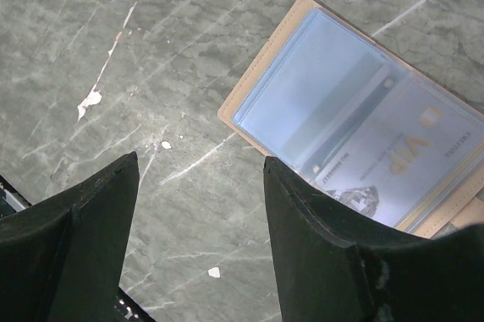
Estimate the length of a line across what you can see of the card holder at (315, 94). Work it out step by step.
Actual size ≈ 16.1 cm
Opposite edges: (257, 55), (469, 199)
Size in pixels = √((469 − 257)² + (199 − 55)²) = 256 px
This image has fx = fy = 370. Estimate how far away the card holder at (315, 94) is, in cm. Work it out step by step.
Distance = focal length × actual size ÷ size in pixels = 370 × 16.1 ÷ 256 = 23.3 cm
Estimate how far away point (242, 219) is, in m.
0.275
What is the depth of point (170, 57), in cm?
29.0
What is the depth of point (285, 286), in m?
0.101
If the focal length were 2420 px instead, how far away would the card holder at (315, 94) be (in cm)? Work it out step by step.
Distance = focal length × actual size ÷ size in pixels = 2420 × 16.1 ÷ 256 = 152.2 cm
